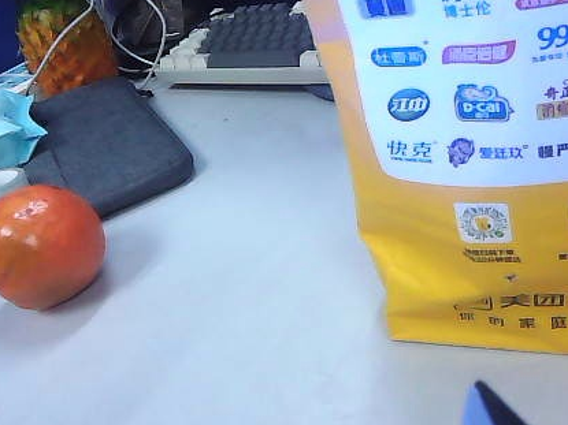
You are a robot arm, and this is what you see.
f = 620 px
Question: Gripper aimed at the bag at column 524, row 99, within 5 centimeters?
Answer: No.

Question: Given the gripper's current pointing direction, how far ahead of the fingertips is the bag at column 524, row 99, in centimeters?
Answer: 12.9 centimeters.

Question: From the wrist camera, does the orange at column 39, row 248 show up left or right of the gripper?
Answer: Left.

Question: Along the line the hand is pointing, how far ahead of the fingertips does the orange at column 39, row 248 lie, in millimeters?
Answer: 224 millimeters.

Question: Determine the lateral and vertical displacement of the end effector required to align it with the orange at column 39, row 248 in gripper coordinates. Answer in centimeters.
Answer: 14.4 centimeters left / 16.4 centimeters down.

